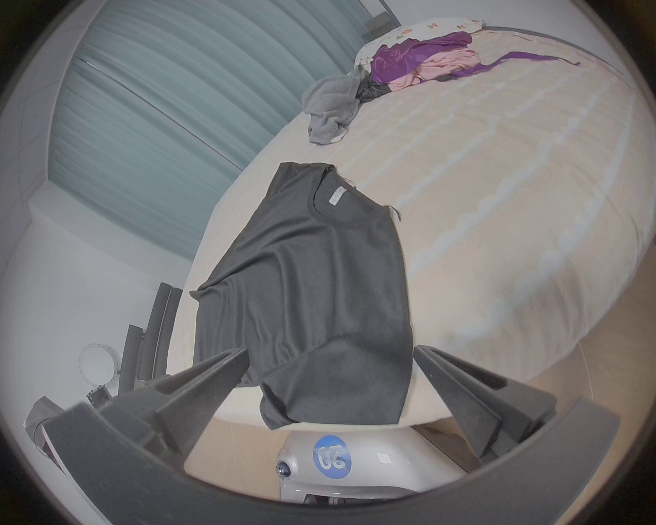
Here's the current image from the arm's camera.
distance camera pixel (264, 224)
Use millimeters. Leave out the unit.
405
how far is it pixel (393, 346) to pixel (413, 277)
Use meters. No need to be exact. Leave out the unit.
0.06
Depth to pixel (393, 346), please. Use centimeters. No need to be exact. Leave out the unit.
13
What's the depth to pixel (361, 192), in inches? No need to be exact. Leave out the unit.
10
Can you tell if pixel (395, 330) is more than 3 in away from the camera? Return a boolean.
true
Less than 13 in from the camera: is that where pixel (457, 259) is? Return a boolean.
true
